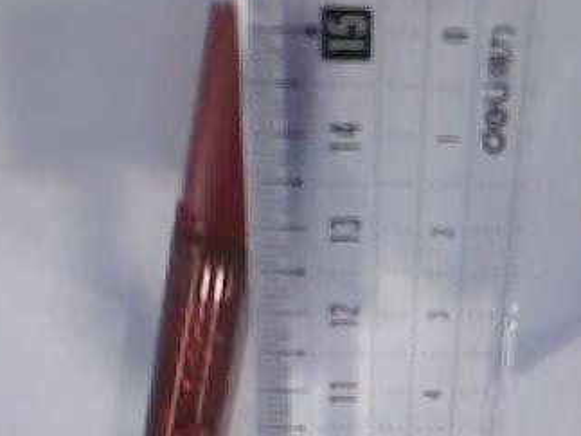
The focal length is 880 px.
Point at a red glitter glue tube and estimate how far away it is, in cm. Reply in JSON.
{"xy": [205, 262], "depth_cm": 13.9}
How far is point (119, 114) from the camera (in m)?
0.146
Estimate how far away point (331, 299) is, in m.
0.105
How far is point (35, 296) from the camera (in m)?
0.160
